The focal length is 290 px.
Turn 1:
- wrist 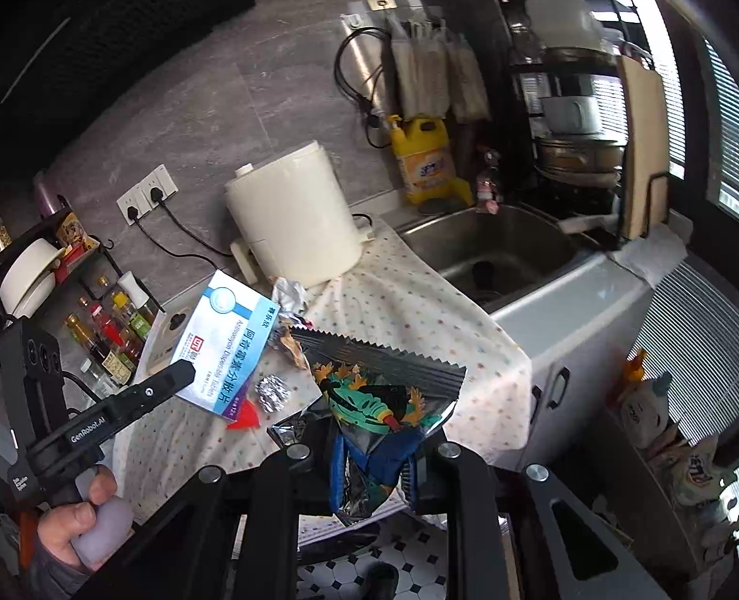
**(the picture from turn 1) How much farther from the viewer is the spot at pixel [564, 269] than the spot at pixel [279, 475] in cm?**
32.5

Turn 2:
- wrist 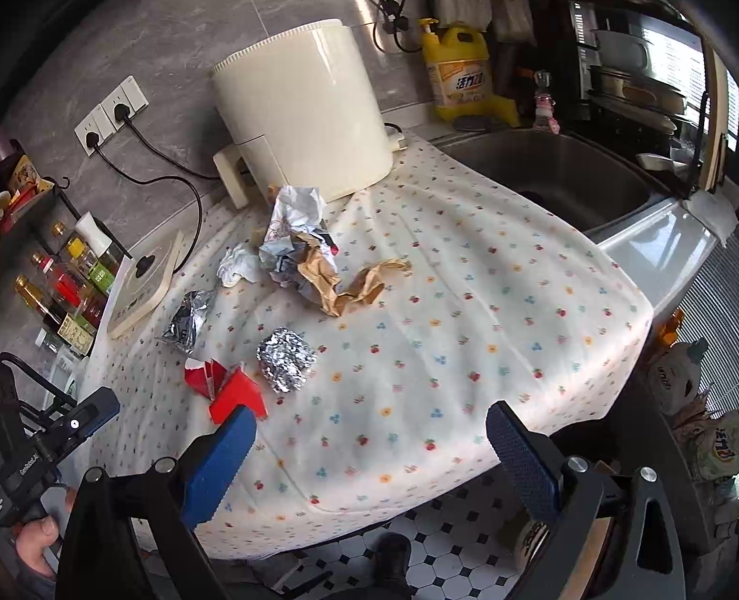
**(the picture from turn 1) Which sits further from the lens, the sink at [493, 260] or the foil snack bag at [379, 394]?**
sink

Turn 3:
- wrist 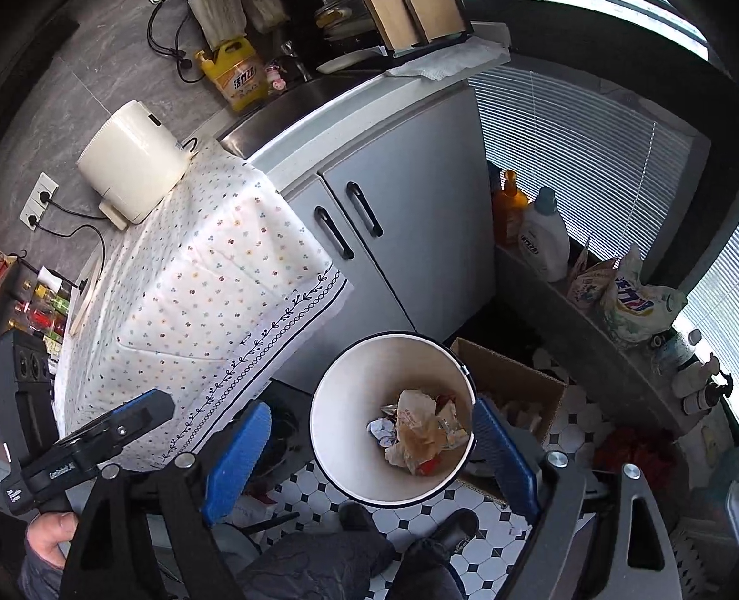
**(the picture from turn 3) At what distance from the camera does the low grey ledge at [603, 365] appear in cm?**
61.7

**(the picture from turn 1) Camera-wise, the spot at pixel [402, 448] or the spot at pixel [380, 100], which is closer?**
spot at pixel [402, 448]

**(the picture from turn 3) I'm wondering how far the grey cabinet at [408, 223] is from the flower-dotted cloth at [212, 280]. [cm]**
35.7

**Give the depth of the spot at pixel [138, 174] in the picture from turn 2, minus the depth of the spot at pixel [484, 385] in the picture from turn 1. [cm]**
13.1

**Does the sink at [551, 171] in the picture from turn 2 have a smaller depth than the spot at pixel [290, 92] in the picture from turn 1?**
yes

